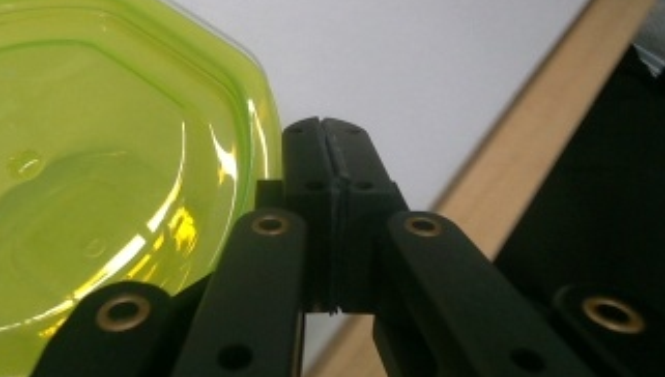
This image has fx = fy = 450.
more distant of the surface at x=48, y=253 / the surface at x=554, y=69 ... surface at x=554, y=69
estimated 3D distance, the surface at x=554, y=69 to the surface at x=48, y=253 (centimetres) ... 22.6
the surface at x=386, y=305 depth (from camera) (centimetres) ... 8.3
the surface at x=537, y=189 depth value (centimetres) ... 19.0
the surface at x=574, y=85 or the surface at x=286, y=295 in front ... surface at x=286, y=295
the surface at x=444, y=117 camera depth (centimetres) ... 19.3
the surface at x=444, y=117 to the surface at x=386, y=305 straight line (centimetres) ... 12.7
